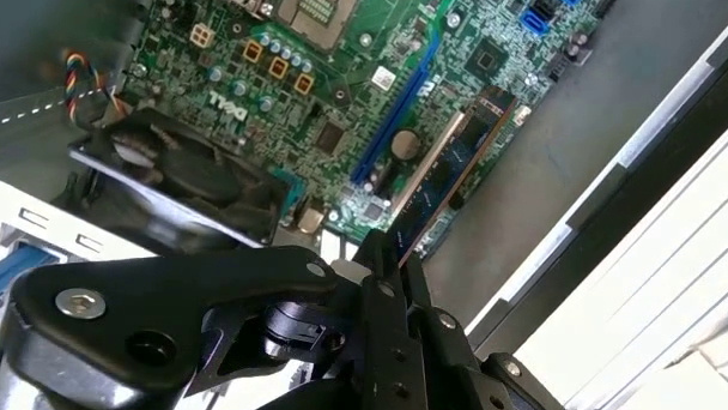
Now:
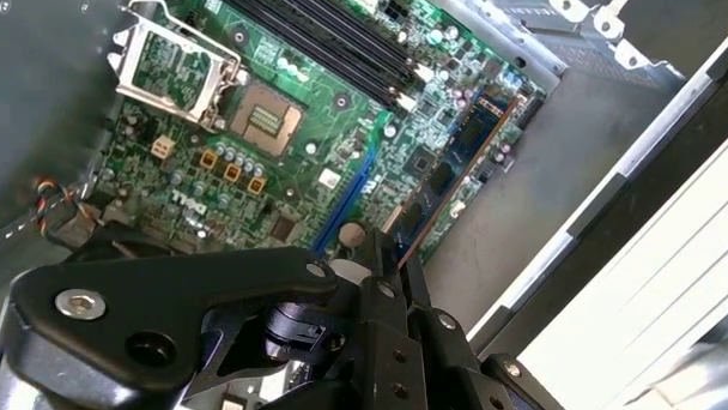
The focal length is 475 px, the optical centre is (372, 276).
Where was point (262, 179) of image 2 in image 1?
[311, 76]
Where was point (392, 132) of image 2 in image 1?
[455, 22]
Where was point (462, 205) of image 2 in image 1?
[528, 110]
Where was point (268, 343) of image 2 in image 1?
on the gripper
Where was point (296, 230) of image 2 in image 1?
[344, 141]
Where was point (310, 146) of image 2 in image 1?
[365, 38]
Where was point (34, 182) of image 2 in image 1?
[62, 54]
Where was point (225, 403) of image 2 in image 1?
hidden
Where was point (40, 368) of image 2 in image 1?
on the gripper
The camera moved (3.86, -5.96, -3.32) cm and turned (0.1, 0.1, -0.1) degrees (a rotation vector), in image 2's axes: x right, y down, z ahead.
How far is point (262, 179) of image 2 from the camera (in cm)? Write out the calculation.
Same point in image 1: (311, 76)
Lens distortion: small
Corrected for the turn = (311, 76) rotated by (-0.1, -0.1, 0.1) degrees = (311, 77)
Disparity in y = 77 - 179 = -102 px
Pixels from centre = 77 - 276 = -199 px
Depth = (focal length * move down - pixels from centre * move ahead) / disparity = (475 * (-5.96) - (-199) * (-3.32)) / (-102) = (-2831 - 660.68) / (-102) = -3491.68 / (-102) = 34.2 cm
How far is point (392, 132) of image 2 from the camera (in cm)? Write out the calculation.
Same point in image 1: (455, 22)
Lens distortion: small
Corrected for the turn = (455, 22) rotated by (-0.1, -0.1, 0.1) degrees = (455, 23)
Disparity in y = 23 - 132 = -109 px
Pixels from centre = 23 - 276 = -253 px
Depth = (focal length * move down - pixels from centre * move ahead) / disparity = (475 * (-5.96) - (-253) * (-3.32)) / (-109) = (-2831 - 839.96) / (-109) = -3670.96 / (-109) = 33.7 cm
